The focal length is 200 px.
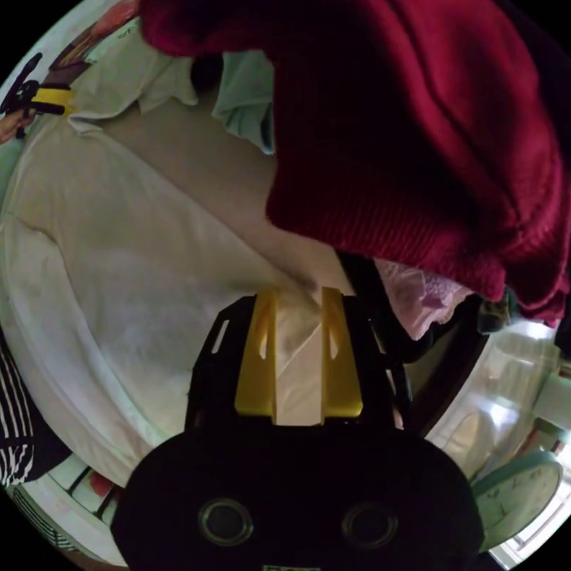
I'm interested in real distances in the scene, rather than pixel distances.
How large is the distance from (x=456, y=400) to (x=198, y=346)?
259 mm

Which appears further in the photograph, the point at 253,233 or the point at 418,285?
the point at 253,233

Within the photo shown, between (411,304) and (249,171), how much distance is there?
177 mm

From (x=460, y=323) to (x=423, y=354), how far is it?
0.08 metres

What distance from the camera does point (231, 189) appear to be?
0.16 meters

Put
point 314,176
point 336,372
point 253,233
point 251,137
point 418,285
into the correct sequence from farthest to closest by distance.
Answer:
point 253,233 > point 418,285 > point 251,137 > point 336,372 > point 314,176

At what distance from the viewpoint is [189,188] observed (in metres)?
0.16

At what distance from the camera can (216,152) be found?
0.16 meters

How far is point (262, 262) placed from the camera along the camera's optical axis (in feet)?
0.55

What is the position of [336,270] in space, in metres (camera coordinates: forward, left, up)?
(0.170, -0.044, 0.014)

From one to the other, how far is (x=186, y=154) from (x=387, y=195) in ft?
0.66

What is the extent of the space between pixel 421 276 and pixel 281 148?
13.9cm

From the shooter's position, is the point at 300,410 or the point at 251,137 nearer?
the point at 251,137

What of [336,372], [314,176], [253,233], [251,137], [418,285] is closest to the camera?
[314,176]

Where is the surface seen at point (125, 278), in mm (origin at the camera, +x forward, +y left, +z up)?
(160, 155, 8)

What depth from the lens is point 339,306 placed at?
0.10m

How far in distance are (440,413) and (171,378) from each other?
0.856 ft

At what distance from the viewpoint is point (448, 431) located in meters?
0.14

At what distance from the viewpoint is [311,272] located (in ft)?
0.56

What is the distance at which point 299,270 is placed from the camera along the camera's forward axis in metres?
0.17

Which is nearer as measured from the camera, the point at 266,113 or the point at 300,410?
the point at 266,113

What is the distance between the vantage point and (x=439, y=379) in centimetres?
16.1

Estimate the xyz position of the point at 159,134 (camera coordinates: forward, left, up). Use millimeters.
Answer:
(157, 138, 162)
